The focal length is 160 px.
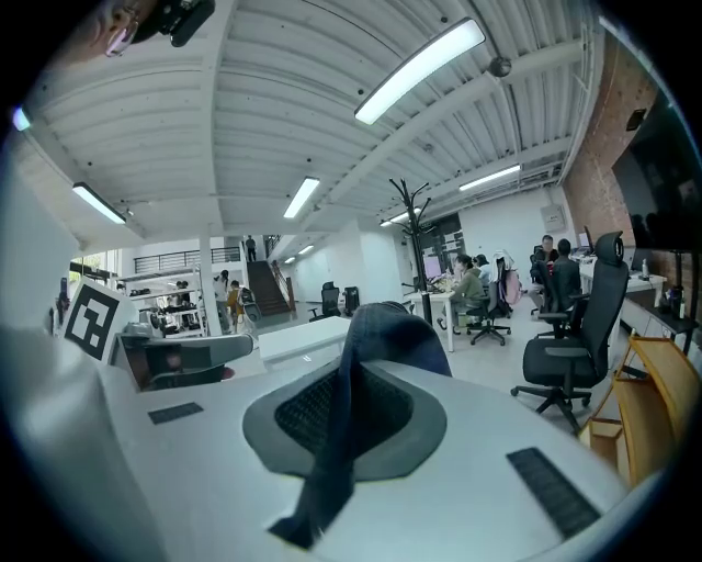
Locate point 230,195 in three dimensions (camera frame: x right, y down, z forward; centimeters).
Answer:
(-182.8, -126.4, 204.2)

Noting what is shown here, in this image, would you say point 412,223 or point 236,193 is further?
point 236,193

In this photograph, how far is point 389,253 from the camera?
4.702 meters

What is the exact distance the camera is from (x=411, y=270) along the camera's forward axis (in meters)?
4.987

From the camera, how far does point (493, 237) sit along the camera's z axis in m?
3.394

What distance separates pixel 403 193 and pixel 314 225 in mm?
3839

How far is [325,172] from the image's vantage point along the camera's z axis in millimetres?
2333

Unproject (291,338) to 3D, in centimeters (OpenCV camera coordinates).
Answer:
(-44.1, 44.5, 114.7)

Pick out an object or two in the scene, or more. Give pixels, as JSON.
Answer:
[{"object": "cap", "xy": [384, 330]}]

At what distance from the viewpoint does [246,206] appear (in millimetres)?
2766

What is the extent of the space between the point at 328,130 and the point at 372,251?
3.151 m

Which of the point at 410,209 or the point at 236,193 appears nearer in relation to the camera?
the point at 410,209

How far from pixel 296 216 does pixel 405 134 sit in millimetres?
3050

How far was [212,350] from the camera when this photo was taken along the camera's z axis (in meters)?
0.125

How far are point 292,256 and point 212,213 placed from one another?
283.7cm

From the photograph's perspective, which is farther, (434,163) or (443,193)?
(443,193)

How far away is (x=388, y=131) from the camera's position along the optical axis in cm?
161.2

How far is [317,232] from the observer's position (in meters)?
4.450
